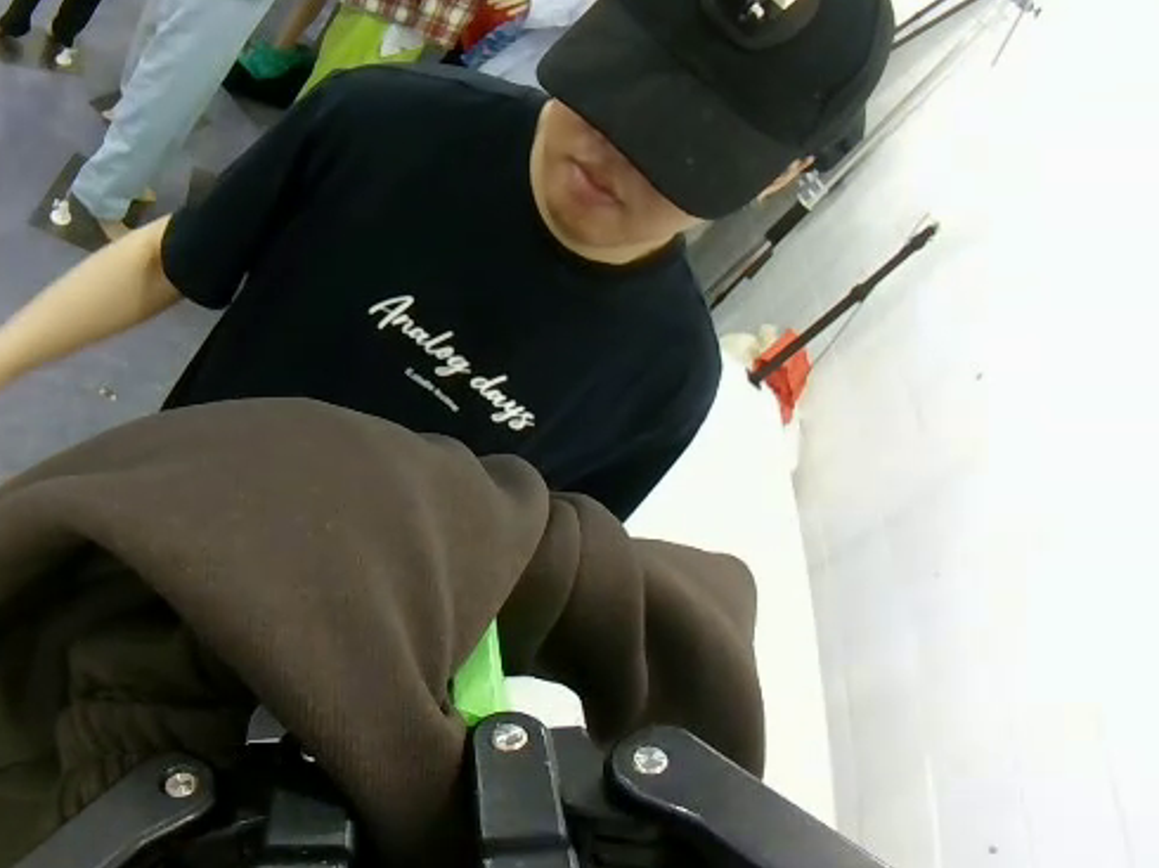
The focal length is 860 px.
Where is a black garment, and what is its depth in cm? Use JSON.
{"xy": [408, 294], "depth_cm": 62.2}
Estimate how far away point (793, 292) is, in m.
2.794
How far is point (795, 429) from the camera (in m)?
2.488
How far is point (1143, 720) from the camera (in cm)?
112.3
